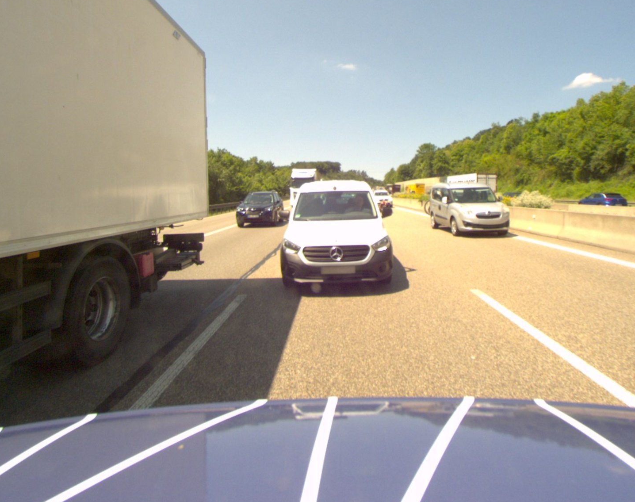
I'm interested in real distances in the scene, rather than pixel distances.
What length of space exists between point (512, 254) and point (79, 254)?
942 cm

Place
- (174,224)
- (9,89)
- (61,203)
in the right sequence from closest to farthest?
(9,89), (61,203), (174,224)

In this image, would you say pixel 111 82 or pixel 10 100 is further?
pixel 111 82

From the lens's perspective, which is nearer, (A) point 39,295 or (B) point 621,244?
(A) point 39,295

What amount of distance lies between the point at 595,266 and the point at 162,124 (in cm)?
873

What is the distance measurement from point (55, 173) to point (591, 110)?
236ft

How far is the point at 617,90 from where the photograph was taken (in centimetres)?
5103

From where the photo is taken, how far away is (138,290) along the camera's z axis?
477cm

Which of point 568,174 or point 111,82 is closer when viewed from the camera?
point 111,82

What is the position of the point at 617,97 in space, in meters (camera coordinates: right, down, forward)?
(40.94, -21.03, 51.01)

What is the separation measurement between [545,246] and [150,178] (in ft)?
35.5

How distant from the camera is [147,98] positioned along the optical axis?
4.57 meters

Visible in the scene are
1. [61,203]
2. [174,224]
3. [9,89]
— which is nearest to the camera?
[9,89]

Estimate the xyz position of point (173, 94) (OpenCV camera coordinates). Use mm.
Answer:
(-1968, -2163, 5349)

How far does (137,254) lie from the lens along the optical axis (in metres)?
6.28

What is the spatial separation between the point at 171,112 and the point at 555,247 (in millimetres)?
10455

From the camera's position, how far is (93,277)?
3.93 metres

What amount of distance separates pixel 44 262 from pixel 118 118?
1.70 meters

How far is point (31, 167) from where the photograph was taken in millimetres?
2959

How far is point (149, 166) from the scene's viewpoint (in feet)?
15.5

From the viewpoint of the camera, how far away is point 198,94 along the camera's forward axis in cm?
630

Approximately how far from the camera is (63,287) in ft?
11.3

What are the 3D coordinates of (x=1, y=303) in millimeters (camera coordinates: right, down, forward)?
(-2384, 362, 3219)
